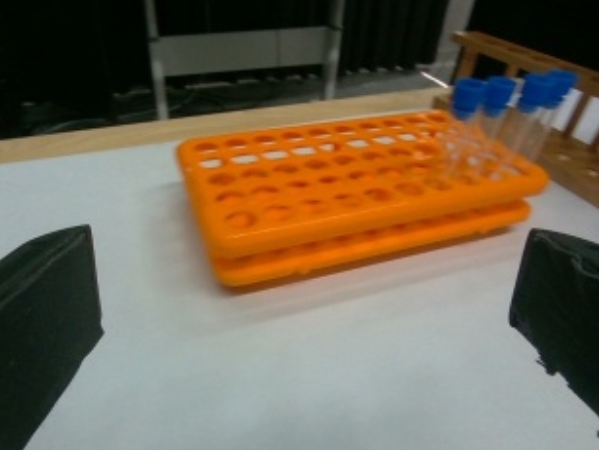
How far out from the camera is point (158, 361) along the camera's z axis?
0.216 meters

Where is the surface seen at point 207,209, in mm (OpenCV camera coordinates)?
(-55, -9, 245)

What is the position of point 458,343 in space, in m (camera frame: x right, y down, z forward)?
(0.088, 0.067, 0.244)

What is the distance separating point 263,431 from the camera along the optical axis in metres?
0.193

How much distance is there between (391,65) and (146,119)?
1521 millimetres

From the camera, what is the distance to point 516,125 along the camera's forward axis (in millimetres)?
275

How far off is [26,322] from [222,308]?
0.191 m

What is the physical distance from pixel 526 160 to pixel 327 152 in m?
0.134

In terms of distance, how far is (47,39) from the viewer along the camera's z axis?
1.522 meters

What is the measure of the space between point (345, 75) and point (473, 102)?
2395 mm

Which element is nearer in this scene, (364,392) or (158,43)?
(364,392)

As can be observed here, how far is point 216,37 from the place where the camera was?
164.3cm

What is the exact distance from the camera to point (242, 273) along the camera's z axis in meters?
0.245

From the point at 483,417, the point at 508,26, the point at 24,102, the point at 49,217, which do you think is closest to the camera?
the point at 483,417

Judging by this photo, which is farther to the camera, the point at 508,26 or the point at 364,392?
the point at 508,26

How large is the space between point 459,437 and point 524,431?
0.032 meters

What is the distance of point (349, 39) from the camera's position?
2.364 m

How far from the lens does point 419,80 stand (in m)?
2.550

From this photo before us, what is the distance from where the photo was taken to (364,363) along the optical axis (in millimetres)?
228

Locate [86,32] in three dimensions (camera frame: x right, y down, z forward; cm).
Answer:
(-74.2, -67.1, 140.9)

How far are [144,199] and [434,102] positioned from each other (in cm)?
36.3

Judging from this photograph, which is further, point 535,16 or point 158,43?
point 158,43

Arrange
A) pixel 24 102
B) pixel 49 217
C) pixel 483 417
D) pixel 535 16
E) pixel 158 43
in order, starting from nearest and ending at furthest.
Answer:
pixel 483 417, pixel 49 217, pixel 535 16, pixel 158 43, pixel 24 102
